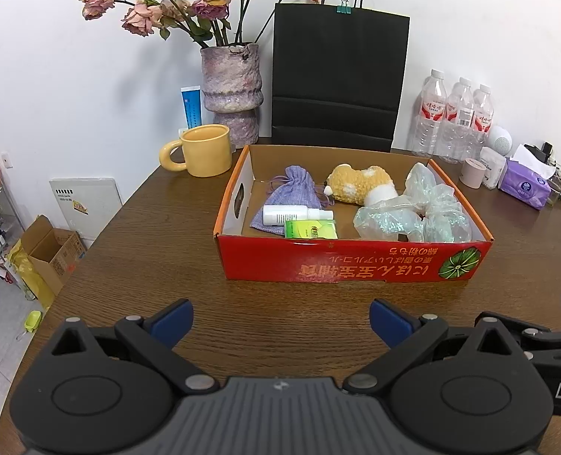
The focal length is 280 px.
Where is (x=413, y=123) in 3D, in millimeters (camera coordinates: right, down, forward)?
(334, -264, 611)

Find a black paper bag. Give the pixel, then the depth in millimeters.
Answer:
[336,80], 468 millimeters

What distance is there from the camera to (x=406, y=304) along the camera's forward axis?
288mm

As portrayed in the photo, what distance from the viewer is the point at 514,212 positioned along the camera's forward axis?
0.445 meters

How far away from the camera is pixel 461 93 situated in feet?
1.652

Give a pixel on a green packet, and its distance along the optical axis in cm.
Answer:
[311, 229], 35.0 cm

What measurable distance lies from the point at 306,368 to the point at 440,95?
24.22 inches

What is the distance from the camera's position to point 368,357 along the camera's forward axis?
0.241 meters

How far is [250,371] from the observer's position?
234mm

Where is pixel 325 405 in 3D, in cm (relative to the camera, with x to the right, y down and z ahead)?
(0.9, 3.8, 5.0)

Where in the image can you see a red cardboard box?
(351, 263)

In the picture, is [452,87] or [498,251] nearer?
[498,251]

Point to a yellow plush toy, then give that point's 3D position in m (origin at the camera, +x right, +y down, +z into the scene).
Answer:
(359, 183), at (0.117, -0.066, 0.402)

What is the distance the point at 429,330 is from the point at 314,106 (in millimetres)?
508

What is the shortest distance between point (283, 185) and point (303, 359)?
0.885 ft

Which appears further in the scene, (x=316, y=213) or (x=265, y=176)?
(x=265, y=176)

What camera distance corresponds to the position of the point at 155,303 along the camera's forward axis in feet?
0.954

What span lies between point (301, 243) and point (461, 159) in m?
0.582

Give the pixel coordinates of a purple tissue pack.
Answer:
(524,183)

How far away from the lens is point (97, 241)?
0.371 m

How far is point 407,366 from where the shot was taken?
0.064 meters

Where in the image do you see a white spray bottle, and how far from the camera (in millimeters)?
(290, 213), 370 millimeters
